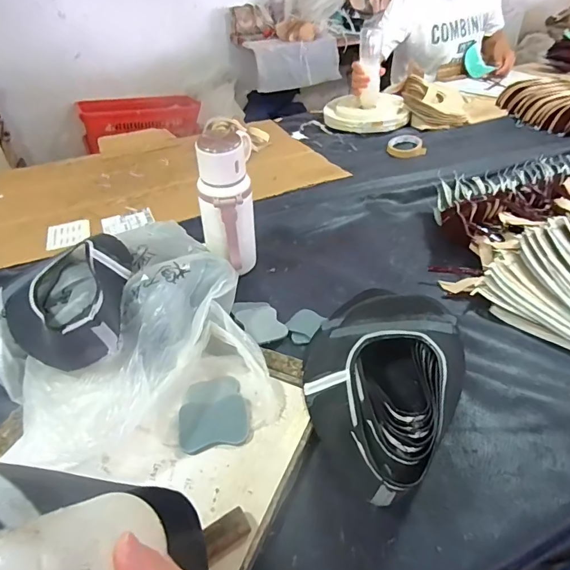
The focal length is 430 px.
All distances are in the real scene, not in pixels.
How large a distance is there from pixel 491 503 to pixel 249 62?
94.57 inches

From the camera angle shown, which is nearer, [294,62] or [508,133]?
[508,133]

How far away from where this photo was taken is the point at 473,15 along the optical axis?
139.5 cm

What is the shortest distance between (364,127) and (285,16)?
1.564 metres

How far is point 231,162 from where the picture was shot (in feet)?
1.924

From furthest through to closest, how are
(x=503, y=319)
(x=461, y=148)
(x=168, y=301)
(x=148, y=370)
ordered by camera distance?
(x=461, y=148)
(x=503, y=319)
(x=168, y=301)
(x=148, y=370)

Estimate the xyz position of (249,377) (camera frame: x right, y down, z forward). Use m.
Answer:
(-0.043, 0.113, 0.524)

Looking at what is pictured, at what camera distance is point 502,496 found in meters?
0.422

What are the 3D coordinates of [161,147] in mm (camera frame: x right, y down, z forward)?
(-333, -371, 1150)

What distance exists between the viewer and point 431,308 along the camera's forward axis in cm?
54.2

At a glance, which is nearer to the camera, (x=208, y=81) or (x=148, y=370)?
(x=148, y=370)

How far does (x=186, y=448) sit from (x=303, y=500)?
0.432 feet

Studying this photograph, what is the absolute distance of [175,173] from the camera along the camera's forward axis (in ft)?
3.450

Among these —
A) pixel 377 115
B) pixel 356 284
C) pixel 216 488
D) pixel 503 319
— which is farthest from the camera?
pixel 377 115

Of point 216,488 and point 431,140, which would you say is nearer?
point 216,488

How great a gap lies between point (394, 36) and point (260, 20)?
114.3 cm

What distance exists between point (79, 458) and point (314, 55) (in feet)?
7.281

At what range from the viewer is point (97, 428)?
1.445 ft

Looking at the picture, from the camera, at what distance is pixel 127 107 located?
2.115 m

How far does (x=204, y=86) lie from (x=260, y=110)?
36.5 centimetres

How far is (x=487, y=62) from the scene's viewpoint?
1469 mm

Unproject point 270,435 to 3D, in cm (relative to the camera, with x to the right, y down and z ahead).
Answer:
(-1.6, 16.3, 46.6)

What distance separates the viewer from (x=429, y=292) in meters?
0.649
